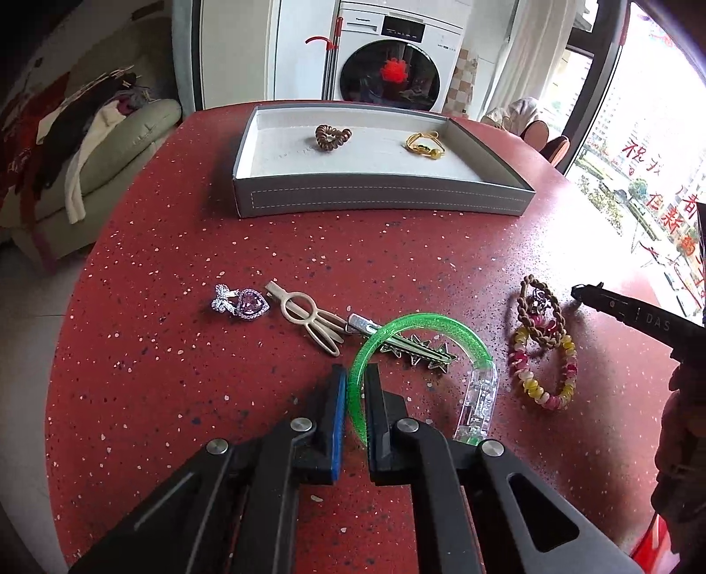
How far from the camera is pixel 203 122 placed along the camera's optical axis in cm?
32.8

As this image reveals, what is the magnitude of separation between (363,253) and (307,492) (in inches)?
5.90

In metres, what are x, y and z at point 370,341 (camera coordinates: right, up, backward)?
(0.007, -0.018, -0.125)

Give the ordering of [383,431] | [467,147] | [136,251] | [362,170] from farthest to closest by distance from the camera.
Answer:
[467,147]
[362,170]
[136,251]
[383,431]

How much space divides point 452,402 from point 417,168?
24.0 centimetres

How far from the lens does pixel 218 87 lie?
2.257 ft

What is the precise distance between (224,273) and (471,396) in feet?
0.53

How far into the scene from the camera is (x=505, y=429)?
0.413ft

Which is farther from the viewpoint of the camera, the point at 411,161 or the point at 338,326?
the point at 411,161

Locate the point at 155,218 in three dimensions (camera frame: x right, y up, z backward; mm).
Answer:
(-180, 75, -187)

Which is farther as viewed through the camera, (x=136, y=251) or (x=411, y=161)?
(x=411, y=161)

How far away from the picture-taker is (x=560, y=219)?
0.930ft

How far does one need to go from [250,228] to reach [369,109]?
0.26m

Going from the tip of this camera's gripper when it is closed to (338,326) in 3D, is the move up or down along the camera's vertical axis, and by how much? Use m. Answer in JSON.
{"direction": "up", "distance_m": 0.021}

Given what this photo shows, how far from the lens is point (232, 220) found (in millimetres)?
191

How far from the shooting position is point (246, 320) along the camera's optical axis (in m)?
0.14

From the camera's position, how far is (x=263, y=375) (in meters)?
0.13

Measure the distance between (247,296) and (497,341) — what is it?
0.16m

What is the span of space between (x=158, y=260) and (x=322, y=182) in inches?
5.32

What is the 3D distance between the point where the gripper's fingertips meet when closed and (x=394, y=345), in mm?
25

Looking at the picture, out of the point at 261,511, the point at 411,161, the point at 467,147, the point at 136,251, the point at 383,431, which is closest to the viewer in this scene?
the point at 261,511

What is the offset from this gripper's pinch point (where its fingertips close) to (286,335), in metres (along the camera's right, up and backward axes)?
(-0.037, 0.016, -0.013)

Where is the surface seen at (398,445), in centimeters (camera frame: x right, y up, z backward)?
(1.2, -4.2, -7.1)

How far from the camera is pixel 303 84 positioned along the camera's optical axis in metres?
0.98

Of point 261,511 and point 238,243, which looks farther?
point 238,243

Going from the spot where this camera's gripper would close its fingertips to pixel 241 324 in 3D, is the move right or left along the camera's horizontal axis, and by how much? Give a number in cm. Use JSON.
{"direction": "left", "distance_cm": 6.4}

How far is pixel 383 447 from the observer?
68 millimetres
